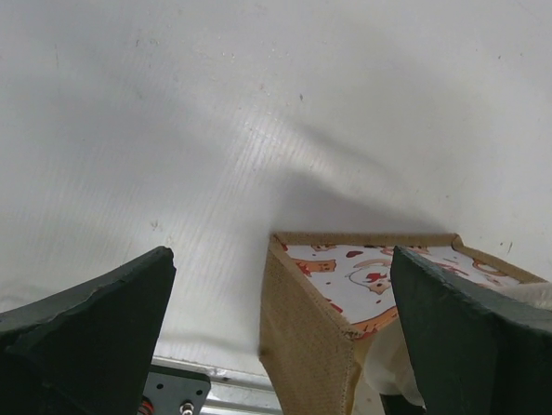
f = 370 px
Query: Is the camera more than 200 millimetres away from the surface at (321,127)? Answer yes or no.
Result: yes
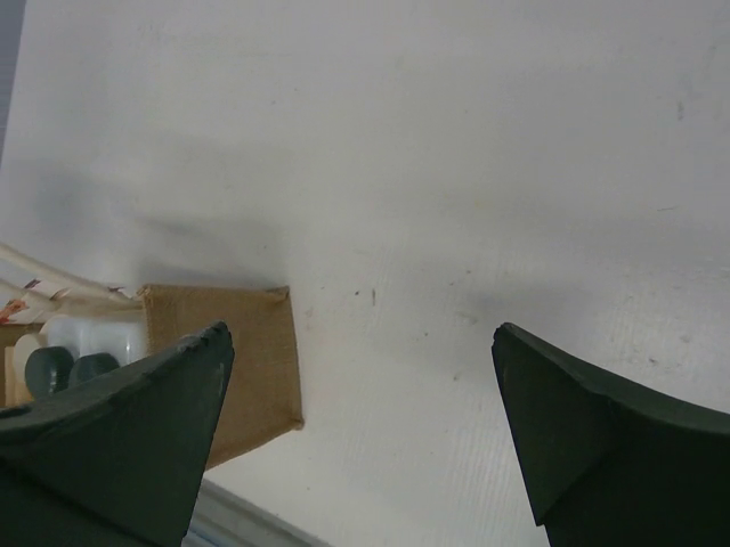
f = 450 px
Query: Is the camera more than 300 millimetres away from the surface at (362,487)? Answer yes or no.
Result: yes
